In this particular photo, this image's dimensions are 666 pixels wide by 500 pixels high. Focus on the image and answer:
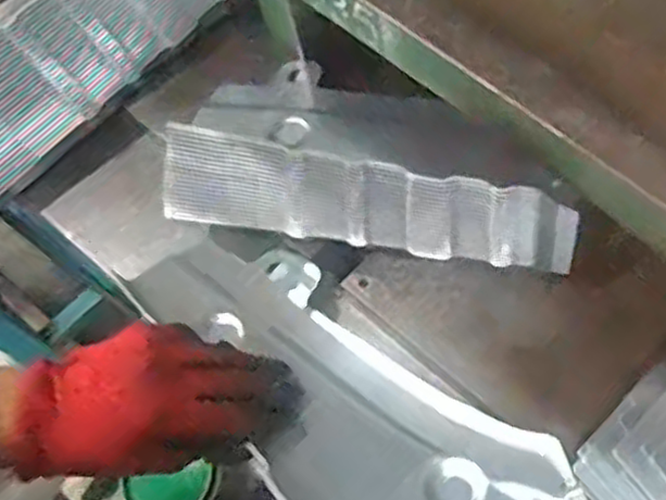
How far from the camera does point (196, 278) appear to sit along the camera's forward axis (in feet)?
1.780

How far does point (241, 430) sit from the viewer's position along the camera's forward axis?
1.412ft

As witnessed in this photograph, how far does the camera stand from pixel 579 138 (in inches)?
16.41

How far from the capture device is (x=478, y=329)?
537 millimetres

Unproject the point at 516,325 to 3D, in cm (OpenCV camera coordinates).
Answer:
(13.2, 5.5, 53.2)

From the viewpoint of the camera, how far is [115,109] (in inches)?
26.57

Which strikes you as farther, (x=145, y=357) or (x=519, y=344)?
(x=519, y=344)

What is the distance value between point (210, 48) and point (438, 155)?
0.238m

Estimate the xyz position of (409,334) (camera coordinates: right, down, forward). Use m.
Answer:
(0.056, 0.061, 0.549)

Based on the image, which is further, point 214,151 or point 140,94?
point 140,94

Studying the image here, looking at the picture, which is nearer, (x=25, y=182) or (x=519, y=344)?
(x=519, y=344)

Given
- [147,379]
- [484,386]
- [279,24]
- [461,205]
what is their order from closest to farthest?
1. [147,379]
2. [461,205]
3. [484,386]
4. [279,24]

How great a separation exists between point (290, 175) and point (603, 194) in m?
0.214

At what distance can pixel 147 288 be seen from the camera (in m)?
0.541

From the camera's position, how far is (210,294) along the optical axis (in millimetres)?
537

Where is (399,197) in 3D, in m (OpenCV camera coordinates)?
(0.044, -0.034, 0.492)

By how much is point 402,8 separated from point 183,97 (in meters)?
0.259

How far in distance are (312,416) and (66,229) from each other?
28.5cm

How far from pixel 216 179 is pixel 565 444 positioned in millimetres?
301

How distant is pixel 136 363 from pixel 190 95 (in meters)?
0.320

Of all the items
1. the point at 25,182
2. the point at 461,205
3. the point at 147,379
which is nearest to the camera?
the point at 147,379

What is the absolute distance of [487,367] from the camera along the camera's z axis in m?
0.527

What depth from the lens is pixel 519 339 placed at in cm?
52.8
